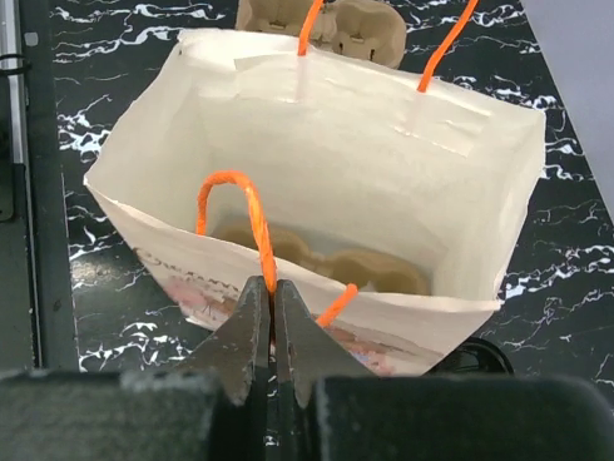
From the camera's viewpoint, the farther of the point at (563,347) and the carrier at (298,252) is the point at (563,347).
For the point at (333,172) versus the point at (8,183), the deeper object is the point at (8,183).
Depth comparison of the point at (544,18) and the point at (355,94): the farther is the point at (544,18).
